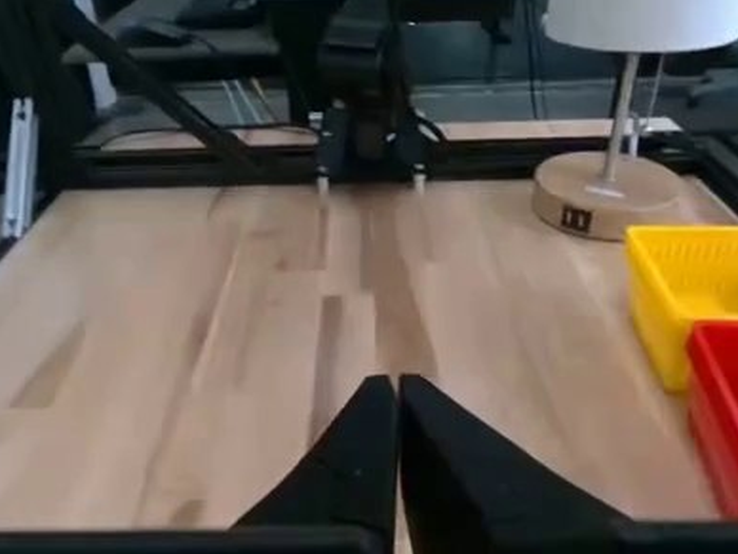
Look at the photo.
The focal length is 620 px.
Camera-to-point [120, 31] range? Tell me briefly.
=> 100.3cm, roughly.
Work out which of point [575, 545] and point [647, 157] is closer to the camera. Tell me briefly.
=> Point [575, 545] sits closer.
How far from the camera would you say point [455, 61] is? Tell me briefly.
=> Around 341.2cm.
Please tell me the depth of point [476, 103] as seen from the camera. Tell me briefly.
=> Roughly 333.7cm.
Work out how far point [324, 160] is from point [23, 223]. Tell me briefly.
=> roughly 32.1cm
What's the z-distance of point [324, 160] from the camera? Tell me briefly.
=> Estimated at 68.2cm.
